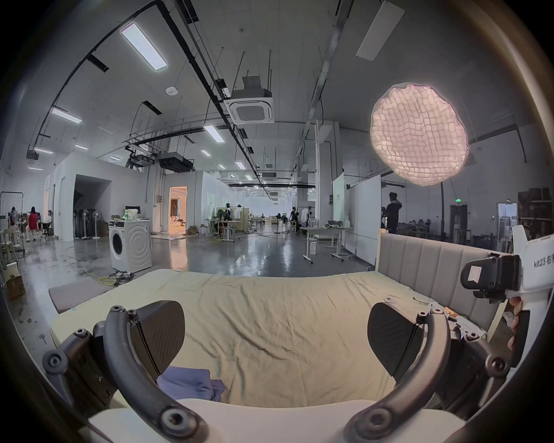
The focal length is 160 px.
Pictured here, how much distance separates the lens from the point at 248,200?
789.7 cm

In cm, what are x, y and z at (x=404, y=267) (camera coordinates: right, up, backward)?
(91.3, -32.9, -92.6)

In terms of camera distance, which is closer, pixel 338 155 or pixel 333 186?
pixel 333 186

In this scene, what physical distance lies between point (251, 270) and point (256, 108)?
3.32m

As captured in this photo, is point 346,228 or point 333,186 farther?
point 333,186

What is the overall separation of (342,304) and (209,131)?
16.775 feet

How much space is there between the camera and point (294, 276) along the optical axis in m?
2.58

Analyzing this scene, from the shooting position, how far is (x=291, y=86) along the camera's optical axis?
4225 mm

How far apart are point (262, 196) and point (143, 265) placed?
6365mm

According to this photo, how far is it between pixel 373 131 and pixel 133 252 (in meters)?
3.41

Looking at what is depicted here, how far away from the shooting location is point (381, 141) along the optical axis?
110.9 centimetres

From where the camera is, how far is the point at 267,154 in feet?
27.58

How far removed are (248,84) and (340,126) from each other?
4.44 m

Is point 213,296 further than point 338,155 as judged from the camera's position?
No

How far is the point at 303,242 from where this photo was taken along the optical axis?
5.77 metres

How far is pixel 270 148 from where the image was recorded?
822.1cm

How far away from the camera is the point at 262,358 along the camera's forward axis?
42.5cm

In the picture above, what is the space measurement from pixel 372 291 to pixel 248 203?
7404 millimetres

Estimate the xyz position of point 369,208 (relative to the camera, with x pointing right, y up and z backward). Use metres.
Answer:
(1.913, 0.288, -3.080)

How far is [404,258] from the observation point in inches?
36.81

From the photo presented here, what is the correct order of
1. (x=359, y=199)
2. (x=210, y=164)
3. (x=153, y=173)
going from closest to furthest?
(x=359, y=199), (x=153, y=173), (x=210, y=164)

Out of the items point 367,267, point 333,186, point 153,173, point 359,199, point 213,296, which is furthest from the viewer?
point 153,173

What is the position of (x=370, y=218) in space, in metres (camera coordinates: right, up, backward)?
(1.896, 0.076, -3.025)
